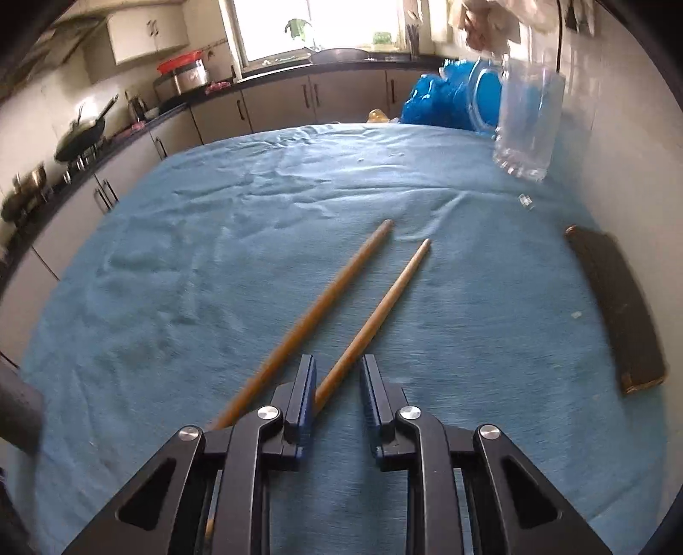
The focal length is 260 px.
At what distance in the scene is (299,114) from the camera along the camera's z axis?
3.603 ft

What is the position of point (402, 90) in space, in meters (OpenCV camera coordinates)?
(0.308, -0.961, 0.928)

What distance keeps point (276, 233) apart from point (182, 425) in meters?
0.153

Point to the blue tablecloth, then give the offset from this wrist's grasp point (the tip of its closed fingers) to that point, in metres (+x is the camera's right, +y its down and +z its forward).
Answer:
(213,239), offset (-0.109, -0.085, 0.078)

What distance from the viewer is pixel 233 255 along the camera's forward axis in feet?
0.624

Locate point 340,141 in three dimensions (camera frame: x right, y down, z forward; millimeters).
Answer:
(5, -204, 307)

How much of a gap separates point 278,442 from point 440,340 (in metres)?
0.101

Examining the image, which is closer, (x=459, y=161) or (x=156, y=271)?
(x=156, y=271)

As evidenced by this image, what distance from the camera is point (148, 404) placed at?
122mm

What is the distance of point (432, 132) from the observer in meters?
0.316

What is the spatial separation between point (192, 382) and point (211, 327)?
0.124ft

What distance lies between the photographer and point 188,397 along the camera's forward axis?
12.5cm

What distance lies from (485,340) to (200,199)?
0.999 feet

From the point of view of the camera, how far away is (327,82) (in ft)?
3.111

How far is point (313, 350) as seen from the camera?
139mm

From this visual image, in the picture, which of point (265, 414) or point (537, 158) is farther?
point (537, 158)

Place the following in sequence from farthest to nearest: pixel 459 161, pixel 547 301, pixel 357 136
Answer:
pixel 357 136 > pixel 459 161 > pixel 547 301

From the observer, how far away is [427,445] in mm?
64

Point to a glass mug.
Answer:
(529, 119)
